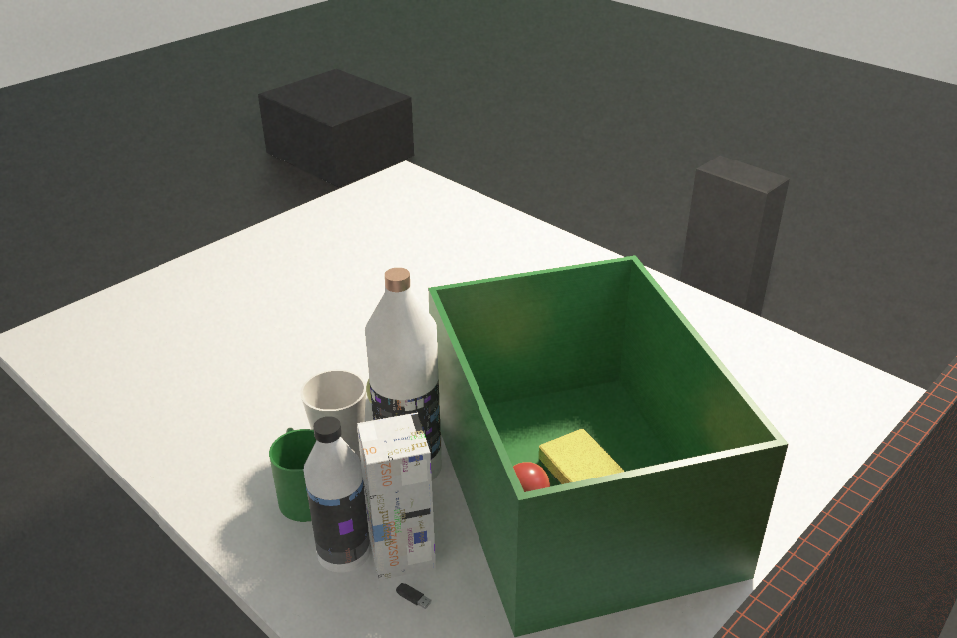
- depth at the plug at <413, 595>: 41.8 in
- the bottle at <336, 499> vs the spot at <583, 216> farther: The spot at <583, 216>
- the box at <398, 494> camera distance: 40.0 in
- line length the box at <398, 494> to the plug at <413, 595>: 5.3 in
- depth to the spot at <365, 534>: 43.1 in
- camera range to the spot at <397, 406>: 44.5 in
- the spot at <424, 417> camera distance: 45.4 in
